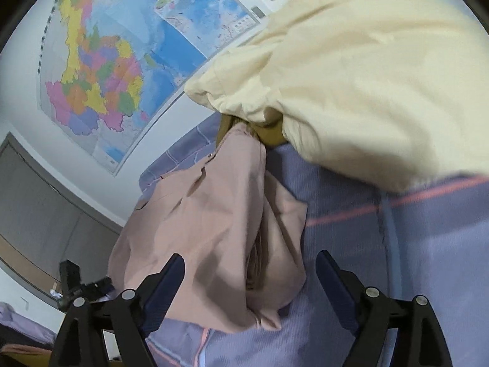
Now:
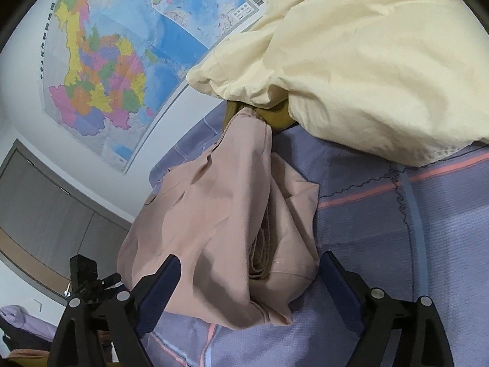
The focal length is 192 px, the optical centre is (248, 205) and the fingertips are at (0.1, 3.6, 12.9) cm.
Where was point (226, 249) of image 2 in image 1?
[224, 260]
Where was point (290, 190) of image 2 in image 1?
[280, 208]
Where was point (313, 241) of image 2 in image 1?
[300, 256]
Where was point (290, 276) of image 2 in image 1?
[280, 287]
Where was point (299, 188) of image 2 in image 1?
[289, 207]
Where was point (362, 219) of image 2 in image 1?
[344, 237]
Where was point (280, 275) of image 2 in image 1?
[271, 286]
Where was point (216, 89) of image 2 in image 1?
[213, 102]
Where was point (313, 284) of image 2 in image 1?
[299, 295]
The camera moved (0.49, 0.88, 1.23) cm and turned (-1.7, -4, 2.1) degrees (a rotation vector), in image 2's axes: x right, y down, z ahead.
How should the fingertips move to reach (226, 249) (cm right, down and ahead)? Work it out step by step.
Match in image 1: (224, 260)
Lens distortion: too large to triangulate
Depth by eye ≈ 11.9 cm
Right of the camera = (x - centre x) · depth / focal length = (226 - 248) · 11.9 / 192 = -1.4 cm
Down from the camera = (y - centre y) · depth / focal length = (249 - 205) · 11.9 / 192 = 2.7 cm
Offset = (right, down, depth) - fingertips = (-1.4, 2.7, 11.9) - (0.1, 3.6, 12.9) = (-1.5, -0.9, -1.0) cm
Would the fingertips close on that exact spot? maybe
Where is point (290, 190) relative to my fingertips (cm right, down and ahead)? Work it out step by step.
Match in image 1: (280, 208)
Lens distortion: small
Corrected for the turn = (280, 208) rotated by (1.7, 4, -2.1) degrees = (294, 201)
Parallax in y = 201 - 190 = 11 px
Pixels from centre = 201 - 205 = -4 px
Depth = (focal length · move down - pixels from centre · move ahead) / parallax = (192 · 0.88 - (-4) · 1.23) / 11 = (168.96 - (-4.92)) / 11 = 173.88 / 11 = 15.8 cm
Right of the camera = (x - centre x) · depth / focal length = (290 - 248) · 15.8 / 192 = 3.5 cm
Down from the camera = (y - centre y) · depth / focal length = (190 - 205) · 15.8 / 192 = -1.2 cm
Offset = (right, down, depth) - fingertips = (3.5, -1.2, 15.8) - (0.1, 3.6, 12.9) = (3.4, -4.8, 2.9) cm
Would the fingertips close on that exact spot? no
